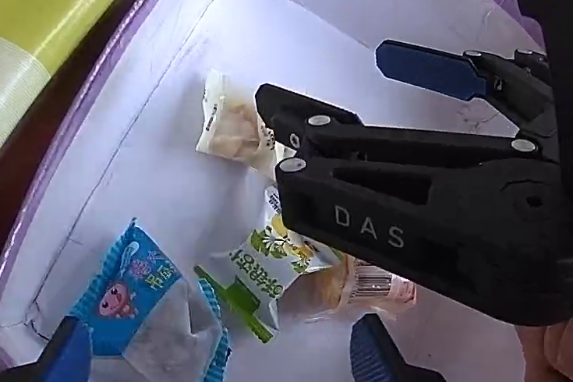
**Question:** Picture this frame reflected across its vertical center line. On which side of the blue packet located at (152, 317), left or right, does the small green packet located at (248, 278) land?
**Answer:** left

**Question:** If the two objects switched spots, which would shift left in the camera's view, the blue packet located at (152, 317) or the small green packet located at (248, 278)?
**Answer:** the small green packet

